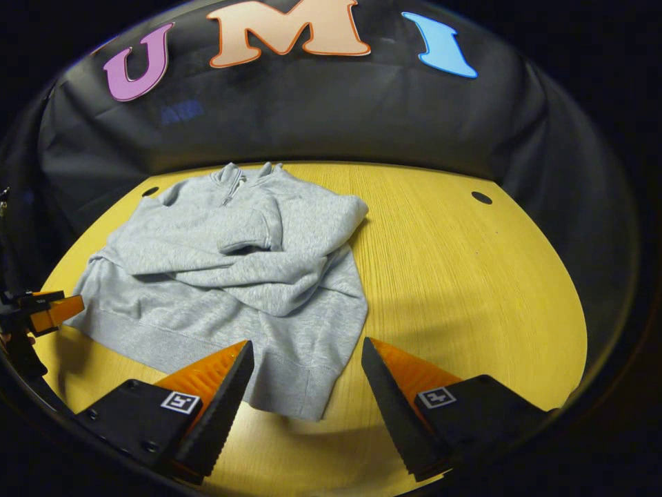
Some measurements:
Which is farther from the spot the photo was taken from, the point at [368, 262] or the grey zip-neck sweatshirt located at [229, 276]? point at [368, 262]
